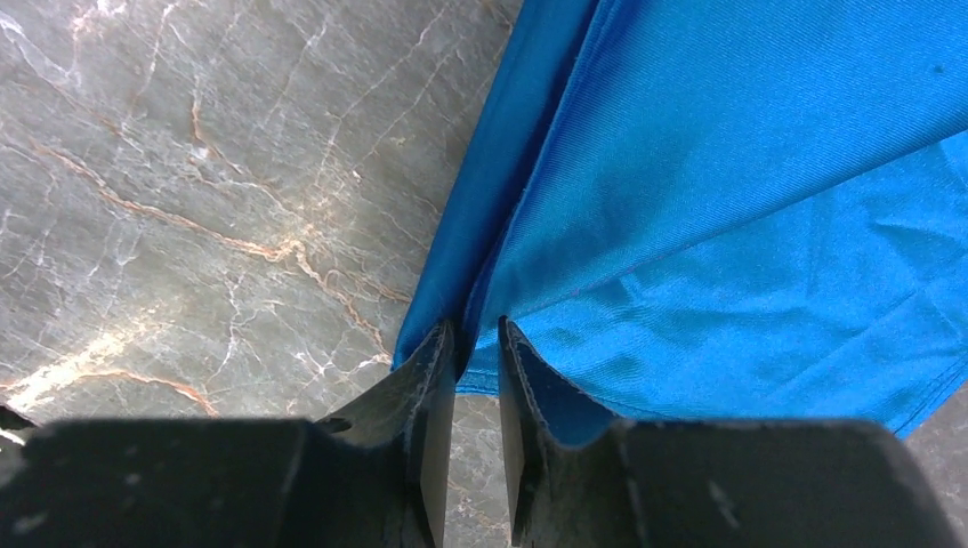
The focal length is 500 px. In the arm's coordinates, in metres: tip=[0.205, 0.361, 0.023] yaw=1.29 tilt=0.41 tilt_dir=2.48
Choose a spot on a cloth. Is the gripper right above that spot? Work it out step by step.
Cloth: at (703, 222)
Spot straight below the gripper: (473, 319)
Error right in the picture ~ 0.064 m
Error up in the picture ~ 0.033 m
Picture right, in the arm's axes = (cos(yaw), sin(yaw)) = (cos(1.29), sin(1.29)) = (0.277, 0.961)
Picture up, in the arm's axes = (-sin(yaw), cos(yaw)) = (-0.961, 0.277)
Move = error right * picture right + error up * picture up = 0.064 * (0.277, 0.961) + 0.033 * (-0.961, 0.277) = (-0.014, 0.071) m
Target = tip + move = (0.205, 0.361) + (-0.014, 0.071) = (0.191, 0.432) m
Distance to move = sqrt((-0.014)**2 + 0.071**2) = 0.072 m
Lined up (within 0.02 m)? 0.072 >= 0.02, so no
